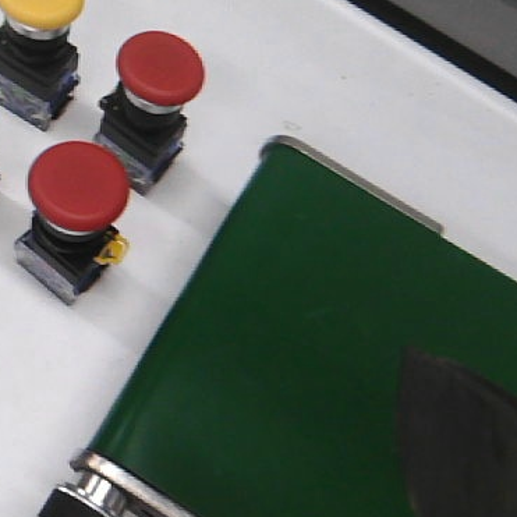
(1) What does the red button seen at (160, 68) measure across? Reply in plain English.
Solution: Somewhere near 3.7 centimetres.
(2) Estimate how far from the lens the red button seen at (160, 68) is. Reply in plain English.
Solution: Roughly 28.6 centimetres.
